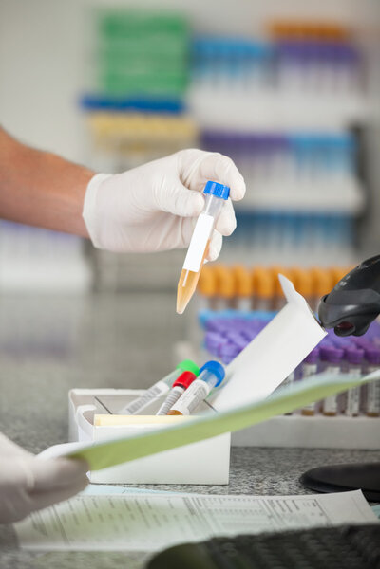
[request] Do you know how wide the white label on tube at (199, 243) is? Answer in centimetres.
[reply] 1.3
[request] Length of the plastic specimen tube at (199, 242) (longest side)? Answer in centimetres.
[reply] 11.2
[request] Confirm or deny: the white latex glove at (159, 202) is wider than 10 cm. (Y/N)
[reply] N.
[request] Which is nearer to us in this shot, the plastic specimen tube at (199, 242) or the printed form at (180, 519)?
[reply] printed form
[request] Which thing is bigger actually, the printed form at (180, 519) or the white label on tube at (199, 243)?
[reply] printed form
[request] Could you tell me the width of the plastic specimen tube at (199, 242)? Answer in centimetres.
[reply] 1.5
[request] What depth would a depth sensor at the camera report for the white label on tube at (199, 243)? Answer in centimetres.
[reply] 103.5
